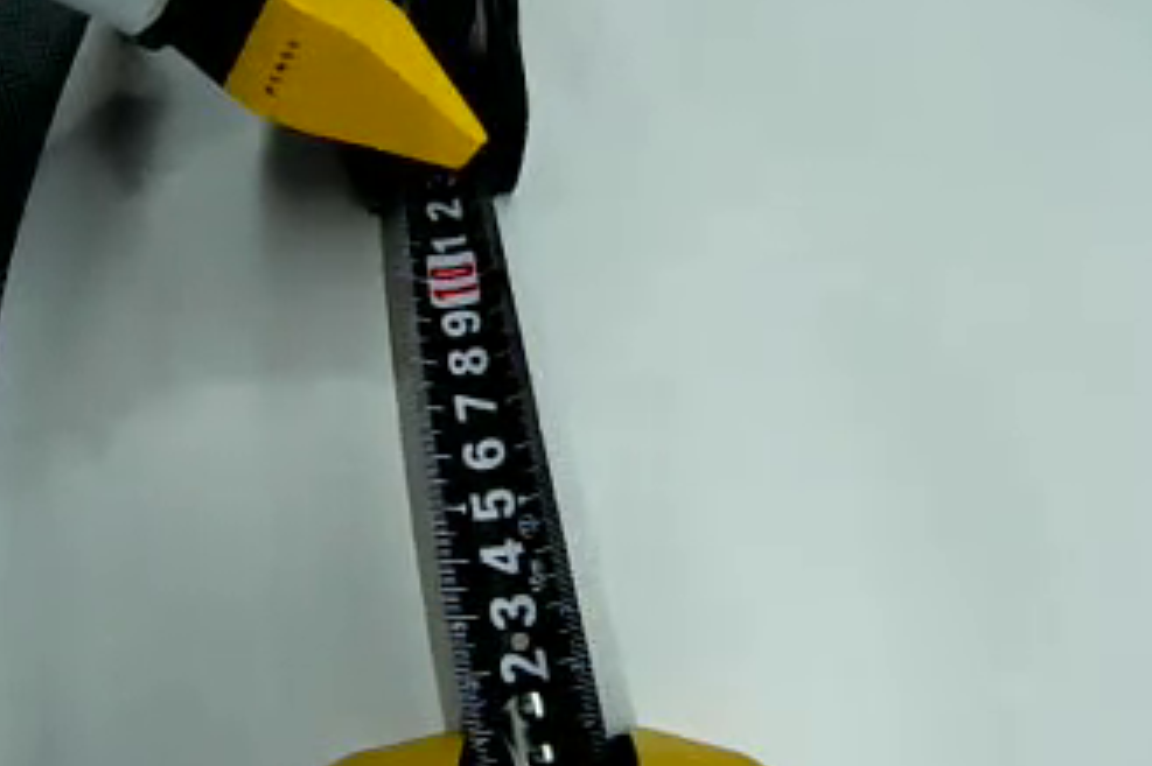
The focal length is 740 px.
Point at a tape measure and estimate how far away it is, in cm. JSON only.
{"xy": [488, 526], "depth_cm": 12.5}
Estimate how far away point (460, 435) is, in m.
0.133
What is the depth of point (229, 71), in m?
0.121
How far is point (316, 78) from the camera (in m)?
0.123
